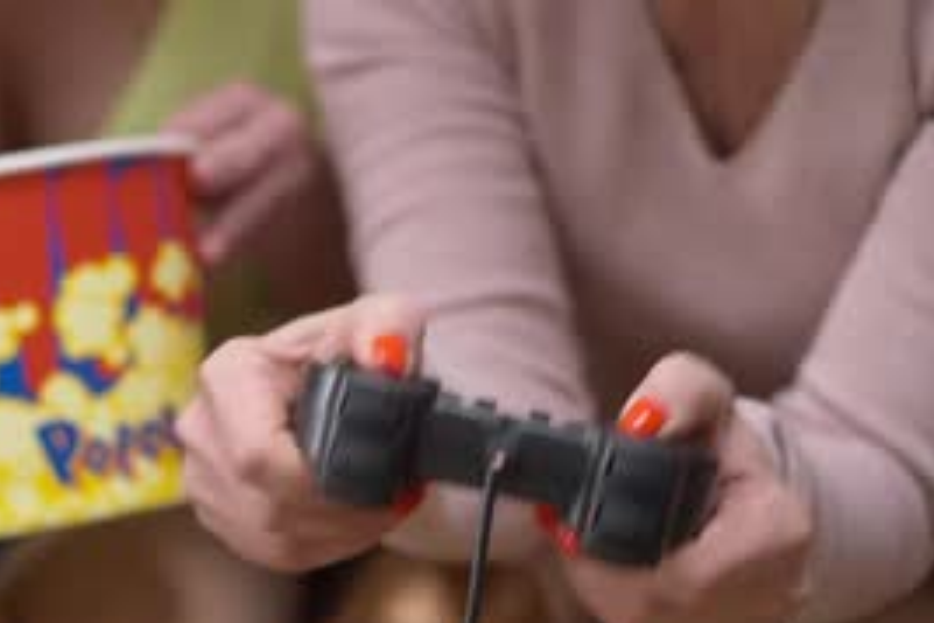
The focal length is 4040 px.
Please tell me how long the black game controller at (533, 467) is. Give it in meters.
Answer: 0.15 m.
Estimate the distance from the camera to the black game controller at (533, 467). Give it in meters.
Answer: 1.43 m.
